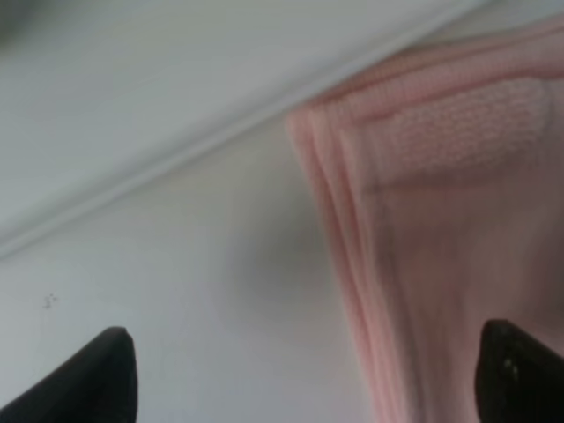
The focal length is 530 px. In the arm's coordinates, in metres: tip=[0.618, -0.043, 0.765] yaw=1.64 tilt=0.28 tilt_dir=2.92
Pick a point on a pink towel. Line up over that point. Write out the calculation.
Pink towel: at (432, 156)
Spot straight below the gripper: (289, 305)
Gap right in the picture ≈ 0.034 m
Gap up in the picture ≈ 0.043 m
Picture right, in the arm's axes = (cos(yaw), sin(yaw)) = (cos(1.64), sin(1.64)) = (-0.069, 0.998)
Picture up, in the arm's axes = (-sin(yaw), cos(yaw)) = (-0.998, -0.069)
Move = gap right × picture right + gap up × picture up = 0.034 × (-0.069, 0.998) + 0.043 × (-0.998, -0.069) = (-0.045, 0.031) m
New position = tip + move = (0.618, -0.043) + (-0.045, 0.031) = (0.573, -0.012) m
Length of the move = √((-0.045)² + 0.031²) = 0.055 m
Lined up before moving (within 0.02 m)? 0.055 ≥ 0.02, so no
